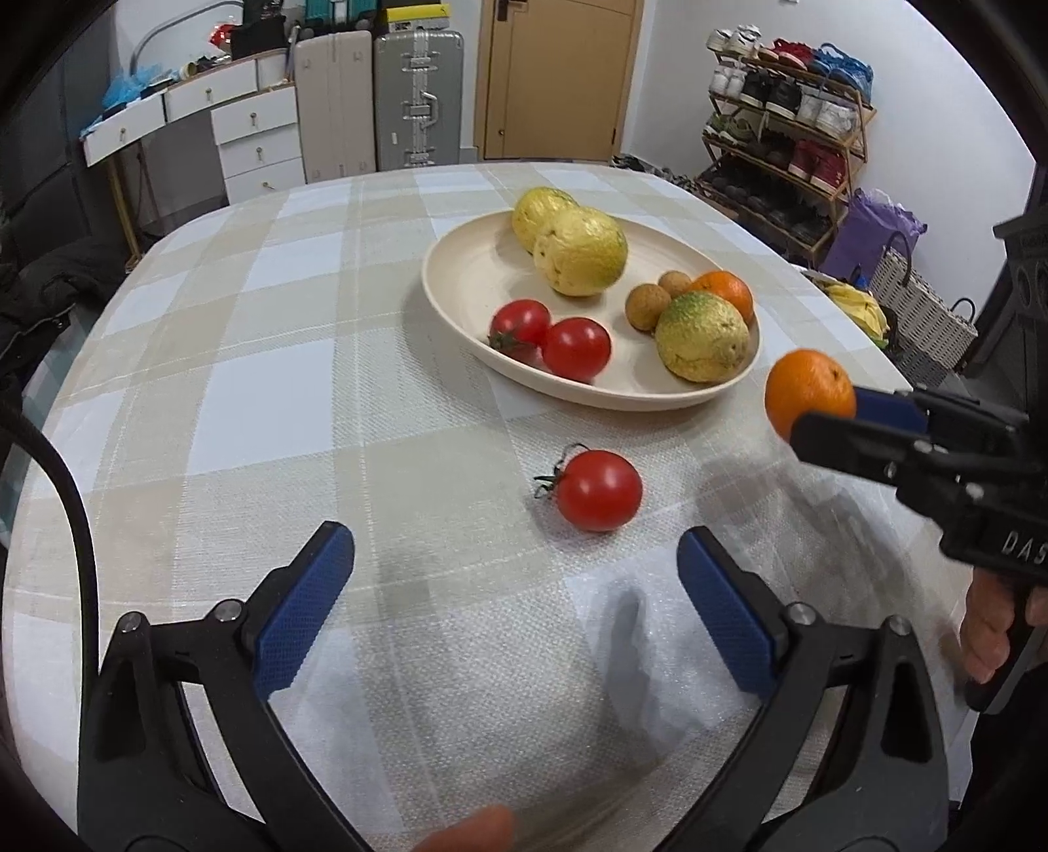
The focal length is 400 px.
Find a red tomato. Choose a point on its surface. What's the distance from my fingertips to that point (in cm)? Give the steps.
Where the fingertips would meet: pixel (512, 517), depth ≈ 13.1 cm
Red tomato: pixel (576, 350), depth ≈ 20.5 cm
Forward = object depth - fingertip depth = 20.5 - 13.1 = 7.4 cm
Right of the fingertips ≈ 3.3 cm
Down from the fingertips ≈ -6.7 cm
Straight-line distance = √(forward² + right² + down²) = √(7.4² + 3.3² + (-6.7)²) = 10.5 cm
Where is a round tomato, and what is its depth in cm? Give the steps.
Pixel: (598, 489)
Edge pixels: (566, 519), (618, 455)
Size in pixels = √((618 - 566)² + (519 - 455)²) = 82 px
Physical size ≈ 3.2 cm
Distance = focal length · physical size / size in pixels = 400 · 3.2 / 82 = 15.6 cm
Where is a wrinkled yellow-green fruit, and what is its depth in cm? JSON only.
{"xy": [580, 246], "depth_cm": 23.5}
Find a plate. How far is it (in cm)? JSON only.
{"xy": [478, 267], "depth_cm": 29.3}
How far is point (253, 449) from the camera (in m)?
0.18
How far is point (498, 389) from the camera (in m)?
0.22
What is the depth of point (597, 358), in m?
0.21
